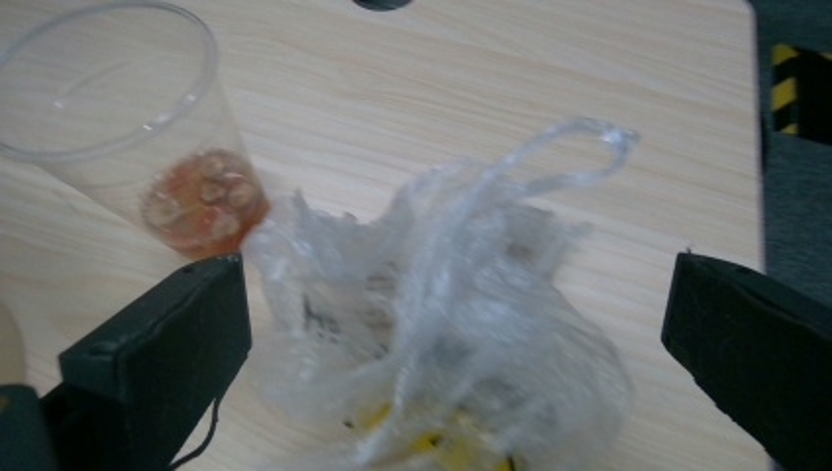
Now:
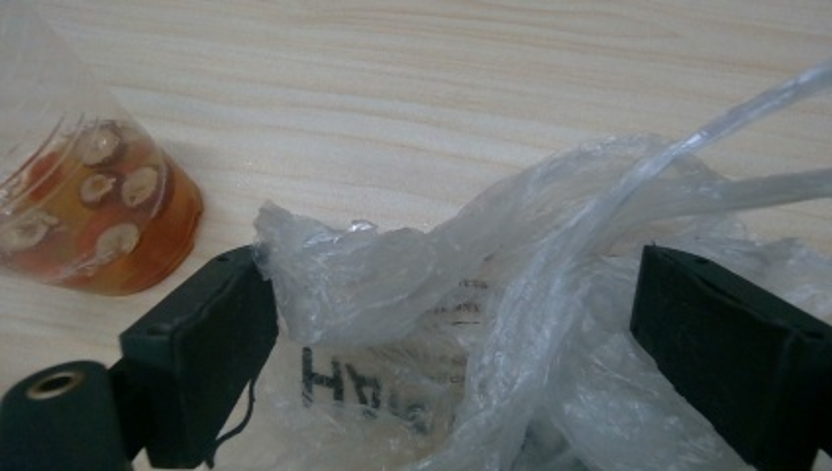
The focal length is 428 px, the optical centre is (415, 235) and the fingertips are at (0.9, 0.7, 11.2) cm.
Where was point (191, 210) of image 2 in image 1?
[264, 212]
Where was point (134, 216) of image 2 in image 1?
[236, 213]
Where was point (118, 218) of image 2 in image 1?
[226, 213]
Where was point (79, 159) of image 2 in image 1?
[199, 172]
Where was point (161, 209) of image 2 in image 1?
[254, 210]
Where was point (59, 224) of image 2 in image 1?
[186, 212]
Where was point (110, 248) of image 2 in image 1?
[221, 231]
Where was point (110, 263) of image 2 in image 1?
[220, 240]
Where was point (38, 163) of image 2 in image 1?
[173, 171]
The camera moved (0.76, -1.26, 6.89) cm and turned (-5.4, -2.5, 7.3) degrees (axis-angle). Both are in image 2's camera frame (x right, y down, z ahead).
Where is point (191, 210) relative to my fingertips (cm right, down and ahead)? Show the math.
Same point in image 1: (264, 212)
Lens distortion: small
With the camera's turn undone = (264, 212) rotated by (5.4, 2.5, -7.3) degrees = (279, 190)
Shift in x = 279 - 191 = 88 px
Pixels from centre = 279 - 415 = -136 px
Depth = (focal length * move right - pixels from centre * move ahead) / shift = (428 * 0.76 - (-136) * 6.89) / 88 = (325.28 - (-937.04)) / 88 = 1262.32 / 88 = 14.3 cm
Right of the camera = (x - centre x) * depth / focal length = (191 - 415) * 14.3 / 428 = -7.5 cm
Down from the camera = (y - centre y) * depth / focal length = (210 - 235) * 14.3 / 428 = -0.8 cm
From the fingertips = (right, down, depth) - fingertips = (-7.5, -0.8, 14.3) - (0.9, 0.7, 11.2) = (-8.4, -1.5, 3.1) cm
Between the fingers? no
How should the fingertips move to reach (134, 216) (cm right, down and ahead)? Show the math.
Same point in image 1: (236, 213)
Lens distortion: small
With the camera's turn undone = (236, 213) rotated by (5.4, 2.5, -7.3) degrees = (253, 195)
Shift in x = 253 - 134 = 119 px
Pixels from centre = 253 - 415 = -162 px
Depth = (focal length * move right - pixels from centre * move ahead) / shift = (428 * 0.76 - (-162) * 6.89) / 119 = (325.28 - (-1116.18)) / 119 = 1441.46 / 119 = 12.1 cm
Right of the camera = (x - centre x) * depth / focal length = (134 - 415) * 12.1 / 428 = -7.9 cm
Down from the camera = (y - centre y) * depth / focal length = (216 - 235) * 12.1 / 428 = -0.5 cm
From the fingertips = (right, down, depth) - fingertips = (-7.9, -0.5, 12.1) - (0.9, 0.7, 11.2) = (-8.8, -1.2, 0.9) cm
Between the fingers? no
